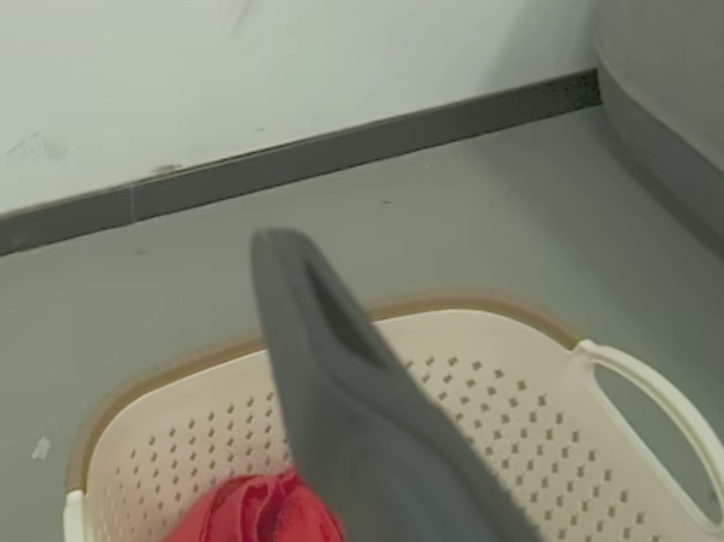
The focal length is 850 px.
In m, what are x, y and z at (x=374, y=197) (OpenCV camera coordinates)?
(0.011, -0.062, 0.742)

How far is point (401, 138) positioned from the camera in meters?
0.77

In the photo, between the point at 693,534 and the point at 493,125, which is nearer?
the point at 693,534

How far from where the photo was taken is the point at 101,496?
40.7cm

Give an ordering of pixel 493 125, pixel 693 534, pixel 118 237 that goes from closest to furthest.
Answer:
1. pixel 693 534
2. pixel 118 237
3. pixel 493 125

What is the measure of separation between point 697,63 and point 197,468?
427mm

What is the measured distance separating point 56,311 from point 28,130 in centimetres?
13.9

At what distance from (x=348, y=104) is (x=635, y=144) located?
0.22 meters

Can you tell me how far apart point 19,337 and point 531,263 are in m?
0.39

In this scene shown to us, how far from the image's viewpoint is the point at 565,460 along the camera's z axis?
50.9 centimetres

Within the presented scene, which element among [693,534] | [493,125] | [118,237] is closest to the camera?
[693,534]

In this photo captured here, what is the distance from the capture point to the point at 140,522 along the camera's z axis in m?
0.48

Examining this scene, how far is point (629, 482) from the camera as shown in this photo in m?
0.48

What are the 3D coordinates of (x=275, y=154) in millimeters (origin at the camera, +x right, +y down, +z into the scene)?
(-68, -96, 716)

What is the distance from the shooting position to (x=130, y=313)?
24.62 inches

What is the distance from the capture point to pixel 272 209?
714 millimetres

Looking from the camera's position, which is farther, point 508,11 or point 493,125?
point 493,125

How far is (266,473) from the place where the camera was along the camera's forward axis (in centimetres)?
52.9

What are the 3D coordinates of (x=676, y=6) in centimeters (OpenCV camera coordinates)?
(21.0, -18.2, 63.2)

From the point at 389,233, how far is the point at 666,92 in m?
0.22

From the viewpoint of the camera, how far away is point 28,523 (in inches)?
20.05

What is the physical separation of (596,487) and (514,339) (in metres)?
0.08
